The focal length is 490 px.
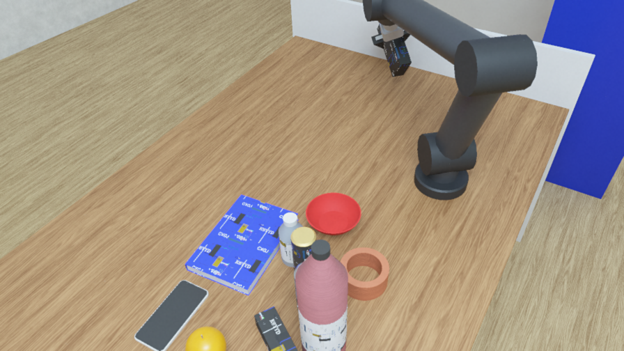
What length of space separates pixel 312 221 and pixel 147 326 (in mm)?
435

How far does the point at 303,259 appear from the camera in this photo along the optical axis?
1.022 m

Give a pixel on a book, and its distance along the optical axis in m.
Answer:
(240, 245), 1.138 m

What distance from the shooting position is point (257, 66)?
1770 millimetres

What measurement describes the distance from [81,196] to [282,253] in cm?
150.2

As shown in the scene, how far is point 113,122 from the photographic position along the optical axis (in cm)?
264.0

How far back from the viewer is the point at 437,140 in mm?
1162

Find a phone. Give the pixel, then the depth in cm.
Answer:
[171, 316], 102.4 cm

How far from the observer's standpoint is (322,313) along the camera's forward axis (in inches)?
31.88

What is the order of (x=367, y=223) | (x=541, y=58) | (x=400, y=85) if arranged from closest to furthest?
(x=367, y=223) < (x=541, y=58) < (x=400, y=85)

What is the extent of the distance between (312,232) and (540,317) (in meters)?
1.121

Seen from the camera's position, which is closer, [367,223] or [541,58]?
[367,223]

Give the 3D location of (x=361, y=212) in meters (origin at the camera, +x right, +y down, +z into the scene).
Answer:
(0.118, 0.090, 1.179)

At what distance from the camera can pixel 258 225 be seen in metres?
1.180

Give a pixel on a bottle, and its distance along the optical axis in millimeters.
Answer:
[322, 300], 784 millimeters

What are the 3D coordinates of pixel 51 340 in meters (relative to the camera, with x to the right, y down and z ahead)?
(-0.533, 0.338, 1.001)

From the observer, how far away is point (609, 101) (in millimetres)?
1840

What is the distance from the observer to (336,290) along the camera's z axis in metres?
0.786

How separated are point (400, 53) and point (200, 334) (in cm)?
101.9

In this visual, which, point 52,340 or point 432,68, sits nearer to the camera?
point 52,340
